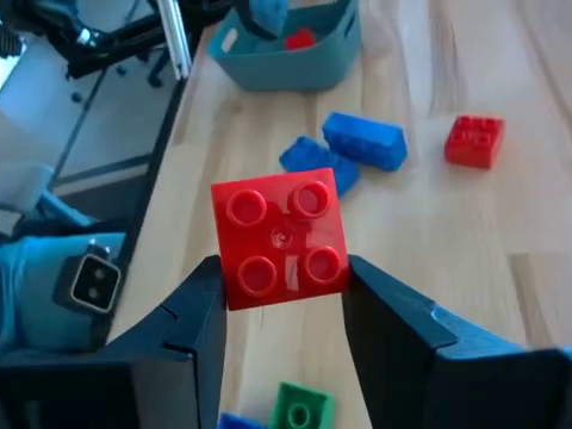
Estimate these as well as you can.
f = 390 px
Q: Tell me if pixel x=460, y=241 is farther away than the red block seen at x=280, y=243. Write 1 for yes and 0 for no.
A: 1
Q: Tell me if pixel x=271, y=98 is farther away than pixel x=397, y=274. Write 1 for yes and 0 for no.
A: 1
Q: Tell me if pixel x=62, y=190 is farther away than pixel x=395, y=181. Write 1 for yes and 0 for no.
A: 1
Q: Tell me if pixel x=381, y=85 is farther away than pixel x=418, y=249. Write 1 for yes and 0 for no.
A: 1
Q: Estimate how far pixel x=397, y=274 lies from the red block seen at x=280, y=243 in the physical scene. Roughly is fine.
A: 197 mm
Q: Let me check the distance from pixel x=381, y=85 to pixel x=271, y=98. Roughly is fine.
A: 119 mm
